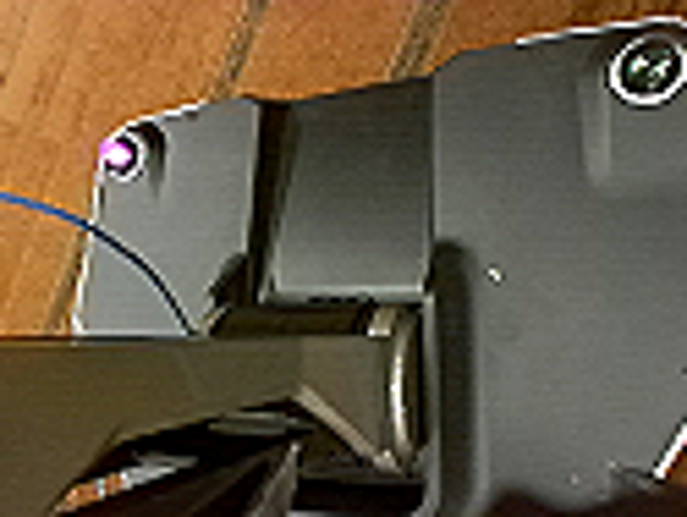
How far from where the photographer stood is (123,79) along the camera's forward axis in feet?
3.336

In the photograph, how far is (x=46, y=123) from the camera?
1.092 metres

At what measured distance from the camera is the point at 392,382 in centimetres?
32.8

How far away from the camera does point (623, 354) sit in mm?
358

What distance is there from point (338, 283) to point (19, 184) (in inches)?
38.00

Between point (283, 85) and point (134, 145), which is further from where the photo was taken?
point (283, 85)

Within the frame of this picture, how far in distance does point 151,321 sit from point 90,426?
404mm

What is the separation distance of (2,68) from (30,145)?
0.625 ft

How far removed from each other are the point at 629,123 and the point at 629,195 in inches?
2.32

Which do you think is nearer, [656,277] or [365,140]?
[656,277]

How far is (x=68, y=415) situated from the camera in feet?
0.495

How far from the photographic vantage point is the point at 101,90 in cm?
103.6

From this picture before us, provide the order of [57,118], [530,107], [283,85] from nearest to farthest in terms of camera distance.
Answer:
1. [530,107]
2. [283,85]
3. [57,118]

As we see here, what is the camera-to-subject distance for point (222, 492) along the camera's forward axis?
108 mm

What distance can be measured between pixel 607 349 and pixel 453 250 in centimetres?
13.9

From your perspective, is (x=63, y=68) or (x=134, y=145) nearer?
(x=134, y=145)

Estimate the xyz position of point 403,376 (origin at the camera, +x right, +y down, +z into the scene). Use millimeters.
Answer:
(41, 80, 333)

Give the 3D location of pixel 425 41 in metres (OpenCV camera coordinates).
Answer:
(0.124, -0.325, 0.736)

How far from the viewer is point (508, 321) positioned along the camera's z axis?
1.271 feet

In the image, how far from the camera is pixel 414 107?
49.9 cm

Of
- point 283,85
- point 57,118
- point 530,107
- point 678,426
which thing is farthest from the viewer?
point 57,118

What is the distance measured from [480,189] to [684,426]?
0.228m

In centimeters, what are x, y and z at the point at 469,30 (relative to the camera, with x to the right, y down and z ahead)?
(18.3, -32.9, 70.6)
